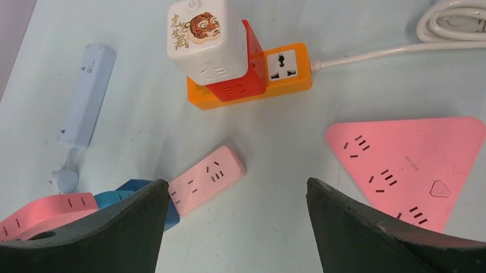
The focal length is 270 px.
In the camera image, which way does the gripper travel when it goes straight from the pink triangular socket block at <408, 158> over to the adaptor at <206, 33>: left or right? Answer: left
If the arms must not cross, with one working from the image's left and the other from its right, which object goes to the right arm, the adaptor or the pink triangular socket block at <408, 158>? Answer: the pink triangular socket block
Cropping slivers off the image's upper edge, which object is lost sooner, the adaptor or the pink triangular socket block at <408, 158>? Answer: the adaptor
